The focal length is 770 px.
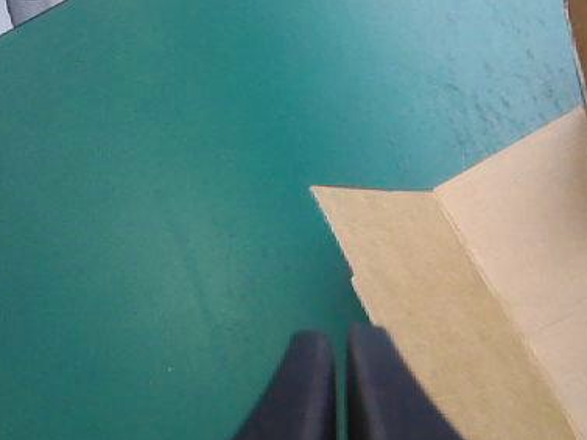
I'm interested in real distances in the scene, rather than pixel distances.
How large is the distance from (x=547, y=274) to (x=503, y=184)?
0.06 metres

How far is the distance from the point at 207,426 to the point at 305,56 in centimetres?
26.7

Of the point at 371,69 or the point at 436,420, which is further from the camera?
the point at 371,69

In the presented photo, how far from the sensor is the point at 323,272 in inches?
19.37

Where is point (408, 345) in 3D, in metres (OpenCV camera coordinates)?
(0.053, 0.058, 0.354)

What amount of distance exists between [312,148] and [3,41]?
348mm

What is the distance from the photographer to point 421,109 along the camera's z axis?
1.661 feet

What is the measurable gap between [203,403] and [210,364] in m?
0.02

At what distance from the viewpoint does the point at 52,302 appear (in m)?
0.57

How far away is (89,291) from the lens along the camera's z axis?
564 millimetres

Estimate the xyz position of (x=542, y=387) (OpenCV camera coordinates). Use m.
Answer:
(0.133, 0.090, 0.412)

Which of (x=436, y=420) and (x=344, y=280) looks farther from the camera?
(x=344, y=280)

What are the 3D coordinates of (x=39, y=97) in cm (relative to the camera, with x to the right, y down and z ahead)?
(-21.4, -10.5, 66.3)

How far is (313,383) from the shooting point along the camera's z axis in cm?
9.8

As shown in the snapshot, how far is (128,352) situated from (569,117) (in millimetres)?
325

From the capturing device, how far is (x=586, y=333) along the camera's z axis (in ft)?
1.36

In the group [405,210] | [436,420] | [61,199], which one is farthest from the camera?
[61,199]

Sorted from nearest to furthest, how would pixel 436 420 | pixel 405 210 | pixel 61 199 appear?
pixel 436 420
pixel 405 210
pixel 61 199

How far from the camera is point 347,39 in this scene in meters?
0.55

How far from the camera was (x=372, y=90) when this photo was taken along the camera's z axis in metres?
0.53

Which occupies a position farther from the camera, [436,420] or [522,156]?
[522,156]

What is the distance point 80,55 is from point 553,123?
402 millimetres

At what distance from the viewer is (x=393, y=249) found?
398 millimetres
